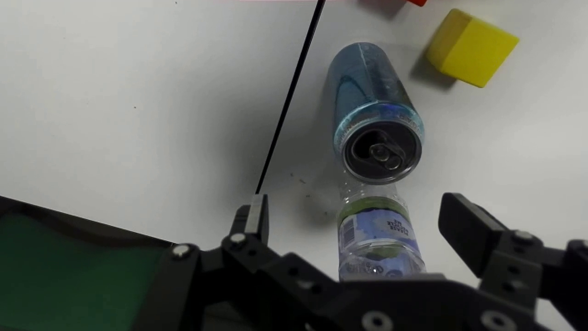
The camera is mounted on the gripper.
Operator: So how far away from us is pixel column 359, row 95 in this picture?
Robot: 22.9 centimeters, roughly.
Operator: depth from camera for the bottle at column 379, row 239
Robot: About 26.1 centimeters from the camera.
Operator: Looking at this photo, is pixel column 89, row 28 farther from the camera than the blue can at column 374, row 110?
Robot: yes
